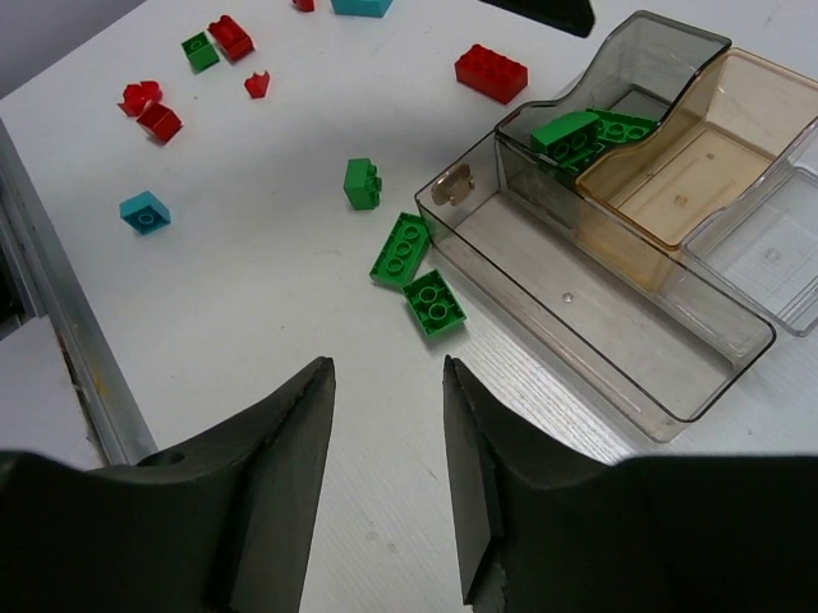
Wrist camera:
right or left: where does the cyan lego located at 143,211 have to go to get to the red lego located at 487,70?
Right
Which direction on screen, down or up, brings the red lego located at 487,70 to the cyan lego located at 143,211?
Down
